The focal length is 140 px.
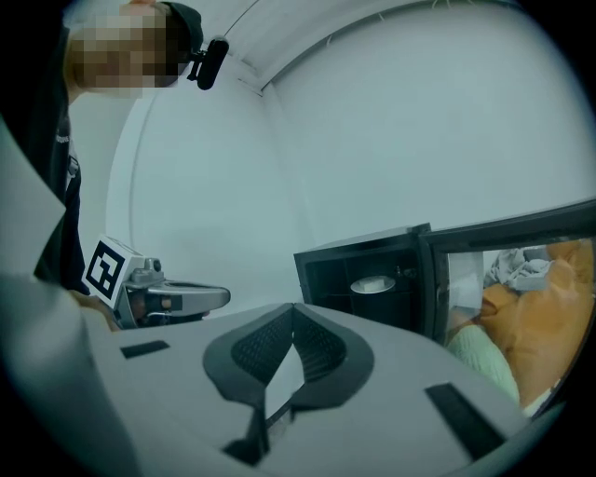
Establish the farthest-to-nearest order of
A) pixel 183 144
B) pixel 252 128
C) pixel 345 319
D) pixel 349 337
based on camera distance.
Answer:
pixel 252 128
pixel 183 144
pixel 345 319
pixel 349 337

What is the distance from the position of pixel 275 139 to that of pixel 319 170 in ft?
1.788

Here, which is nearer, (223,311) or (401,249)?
(401,249)

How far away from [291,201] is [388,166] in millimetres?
676

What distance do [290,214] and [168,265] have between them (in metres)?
0.796

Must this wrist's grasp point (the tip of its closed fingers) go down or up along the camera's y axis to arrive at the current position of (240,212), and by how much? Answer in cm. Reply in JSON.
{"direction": "up", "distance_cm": 18.1}

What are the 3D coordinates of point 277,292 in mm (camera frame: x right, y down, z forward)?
(-123, 325, 788)

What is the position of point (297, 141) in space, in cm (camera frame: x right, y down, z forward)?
(-0.5, -74.5, 97.7)

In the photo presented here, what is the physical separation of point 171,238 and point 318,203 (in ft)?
2.729

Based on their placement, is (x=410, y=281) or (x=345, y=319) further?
(x=410, y=281)

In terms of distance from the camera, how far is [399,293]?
0.362m

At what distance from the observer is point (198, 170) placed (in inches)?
22.68

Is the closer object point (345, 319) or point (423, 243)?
point (345, 319)

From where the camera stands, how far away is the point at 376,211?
727mm

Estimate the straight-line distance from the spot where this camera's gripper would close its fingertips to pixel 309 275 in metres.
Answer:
0.365

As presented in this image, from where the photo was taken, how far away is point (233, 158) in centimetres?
74.4

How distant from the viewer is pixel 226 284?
0.586 metres

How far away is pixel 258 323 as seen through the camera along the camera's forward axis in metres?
0.076

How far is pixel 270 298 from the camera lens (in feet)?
2.439

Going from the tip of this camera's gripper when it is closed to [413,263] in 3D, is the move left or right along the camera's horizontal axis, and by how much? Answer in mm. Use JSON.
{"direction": "right", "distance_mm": 291}

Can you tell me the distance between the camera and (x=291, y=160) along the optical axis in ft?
3.298

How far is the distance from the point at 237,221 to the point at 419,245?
2.405 ft

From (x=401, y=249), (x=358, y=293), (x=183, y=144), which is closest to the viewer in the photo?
(x=401, y=249)

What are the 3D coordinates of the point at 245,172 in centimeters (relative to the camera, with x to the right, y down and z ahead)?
(-32.5, -39.4, 79.7)

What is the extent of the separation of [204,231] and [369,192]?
2.871ft

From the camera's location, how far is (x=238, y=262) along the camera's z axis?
25.84 inches

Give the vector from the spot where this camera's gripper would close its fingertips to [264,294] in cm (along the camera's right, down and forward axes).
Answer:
(-17.7, 26.2, 61.1)
